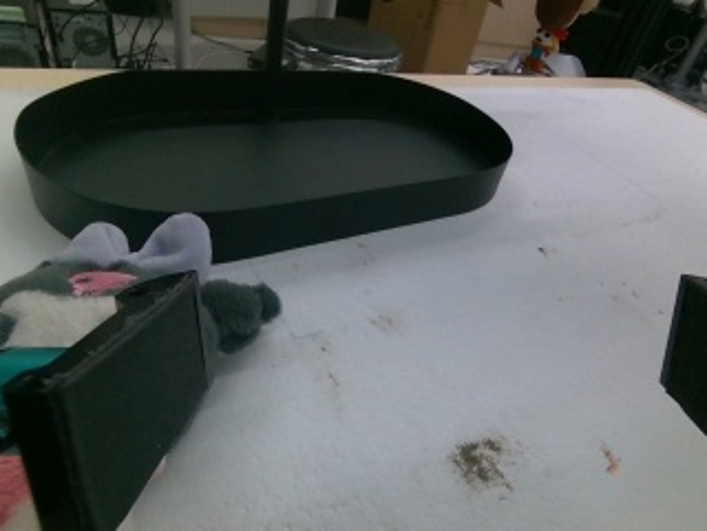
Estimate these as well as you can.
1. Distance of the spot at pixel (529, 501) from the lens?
About 0.166 m.
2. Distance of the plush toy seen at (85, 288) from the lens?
About 0.141 m.
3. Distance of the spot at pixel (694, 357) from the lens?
About 0.077 m.
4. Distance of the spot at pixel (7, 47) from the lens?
About 1.164 m.
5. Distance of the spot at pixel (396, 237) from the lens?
About 0.274 m.
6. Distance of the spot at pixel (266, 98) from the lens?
About 0.345 m.
